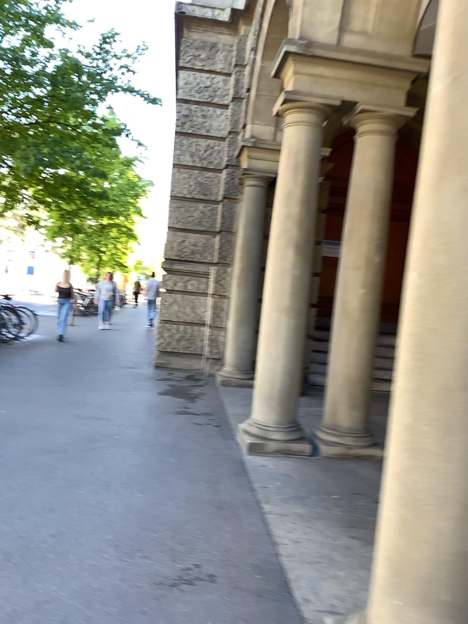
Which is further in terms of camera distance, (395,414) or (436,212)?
(395,414)

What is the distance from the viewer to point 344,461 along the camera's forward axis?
4.45m

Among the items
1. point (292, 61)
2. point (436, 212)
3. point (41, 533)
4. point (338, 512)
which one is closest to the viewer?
point (436, 212)

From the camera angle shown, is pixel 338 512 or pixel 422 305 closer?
pixel 422 305

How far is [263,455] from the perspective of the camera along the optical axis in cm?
445

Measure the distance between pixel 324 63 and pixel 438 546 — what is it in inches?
159

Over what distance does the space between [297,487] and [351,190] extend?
2595mm

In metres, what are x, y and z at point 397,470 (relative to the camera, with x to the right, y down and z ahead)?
(0.56, 0.55, 1.79)

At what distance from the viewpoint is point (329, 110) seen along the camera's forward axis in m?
4.72

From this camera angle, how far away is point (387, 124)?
4.70 metres

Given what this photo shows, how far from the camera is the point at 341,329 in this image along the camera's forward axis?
4.75 meters

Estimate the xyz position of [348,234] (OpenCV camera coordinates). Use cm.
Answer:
(102, -68, 468)

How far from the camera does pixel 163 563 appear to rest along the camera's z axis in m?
2.69

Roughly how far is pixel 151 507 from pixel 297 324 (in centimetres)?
205

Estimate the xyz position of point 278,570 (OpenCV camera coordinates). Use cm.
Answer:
(22, 134, 269)

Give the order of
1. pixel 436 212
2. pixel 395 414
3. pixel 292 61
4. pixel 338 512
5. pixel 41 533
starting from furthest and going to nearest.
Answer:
pixel 292 61 → pixel 338 512 → pixel 41 533 → pixel 395 414 → pixel 436 212

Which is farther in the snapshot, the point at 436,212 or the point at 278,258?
the point at 278,258

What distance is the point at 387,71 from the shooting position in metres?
4.57

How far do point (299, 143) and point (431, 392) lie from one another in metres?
3.39

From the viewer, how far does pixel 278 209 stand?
15.1 ft

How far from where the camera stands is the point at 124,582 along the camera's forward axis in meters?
2.50

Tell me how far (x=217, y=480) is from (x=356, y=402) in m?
1.57

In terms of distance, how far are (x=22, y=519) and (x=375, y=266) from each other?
3.42m
